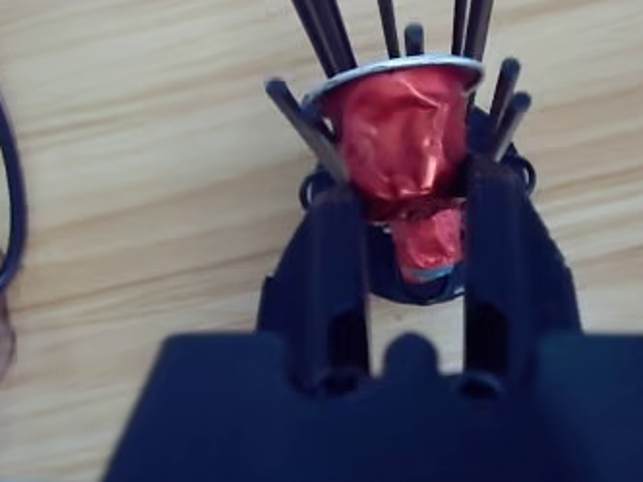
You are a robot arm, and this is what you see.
How far does the spot at x=66, y=401 lie from the point of view of this shot? (Unit: inches) Return JSON.

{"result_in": 12.3}

Estimate depth: the spot at x=231, y=277. (Unit: inches) Return JSON.

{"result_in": 12.0}

need distance the spot at x=66, y=401 to the spot at x=231, y=277
(Unit: inches) Return JSON.

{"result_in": 3.9}

